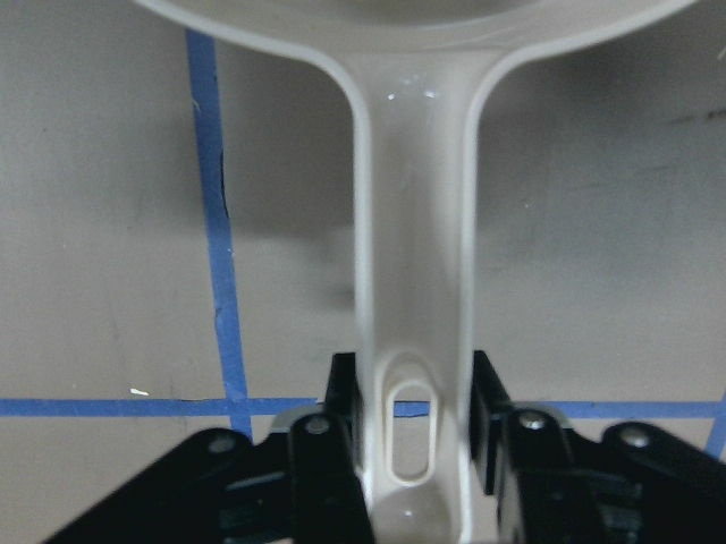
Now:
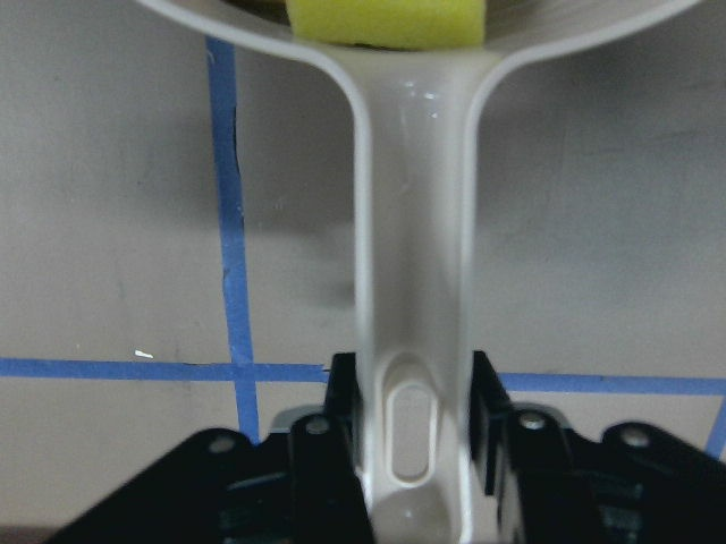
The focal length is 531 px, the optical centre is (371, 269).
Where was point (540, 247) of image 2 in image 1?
[528, 279]
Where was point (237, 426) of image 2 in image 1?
hidden
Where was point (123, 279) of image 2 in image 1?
[116, 320]
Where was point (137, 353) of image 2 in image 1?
[133, 390]
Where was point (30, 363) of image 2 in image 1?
[27, 403]
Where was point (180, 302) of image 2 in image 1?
[174, 340]
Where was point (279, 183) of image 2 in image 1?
[268, 223]
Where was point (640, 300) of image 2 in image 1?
[628, 328]
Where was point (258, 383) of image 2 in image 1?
[252, 417]
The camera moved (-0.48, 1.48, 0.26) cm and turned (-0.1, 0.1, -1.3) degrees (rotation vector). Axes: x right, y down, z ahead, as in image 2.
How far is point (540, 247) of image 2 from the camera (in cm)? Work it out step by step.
Same point in image 1: (528, 279)
Lens distortion: small
With the camera's turn undone = (528, 279) rotated by (0.1, -0.1, 1.3) degrees = (527, 282)
Disparity in y = 282 - 247 = 35 px
Pixels from centre = 282 - 269 = 13 px
Depth = (focal length · move down - pixels from centre · move ahead) / disparity = (531 · 1.48 - 13 · 0.26) / 35 = (785.88 - 3.38) / 35 = 782.5 / 35 = 22.4 cm
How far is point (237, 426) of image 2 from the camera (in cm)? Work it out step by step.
Same point in image 1: hidden, so can't triangulate
Estimated depth ≈ 25.7 cm
